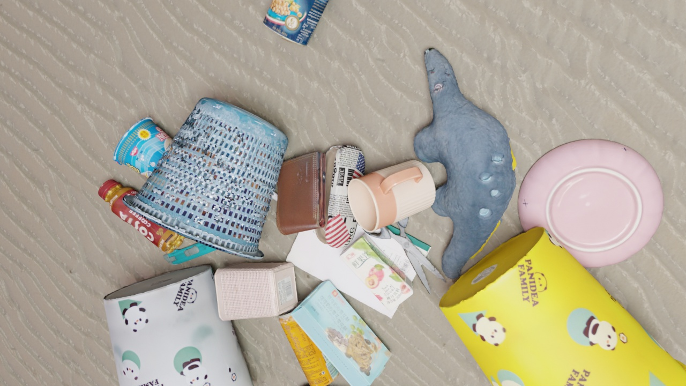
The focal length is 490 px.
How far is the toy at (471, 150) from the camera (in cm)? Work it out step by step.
Edges: (427, 48), (475, 254)
Actual size ≈ 30.9 cm
Size in pixels = √((475 - 427)² + (254 - 48)²) = 212 px
Depth = focal length · actual size / size in pixels = 490 · 30.9 / 212 = 71.4 cm
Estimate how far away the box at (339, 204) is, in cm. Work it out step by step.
Edges: (347, 144), (335, 248)
Actual size ≈ 16.3 cm
Size in pixels = √((347 - 335)² + (248 - 144)²) = 105 px
Depth = focal length · actual size / size in pixels = 490 · 16.3 / 105 = 76.1 cm
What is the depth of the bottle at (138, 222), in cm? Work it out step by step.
Edges: (104, 182), (174, 249)
Actual size ≈ 18.0 cm
Size in pixels = √((174 - 104)² + (249 - 182)²) = 97 px
Depth = focal length · actual size / size in pixels = 490 · 18.0 / 97 = 90.9 cm
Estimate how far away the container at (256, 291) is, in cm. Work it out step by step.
Edges: (215, 292), (297, 292)
Actual size ≈ 13.9 cm
Size in pixels = 297 - 215 = 82 px
Depth = focal length · actual size / size in pixels = 490 · 13.9 / 82 = 83.1 cm
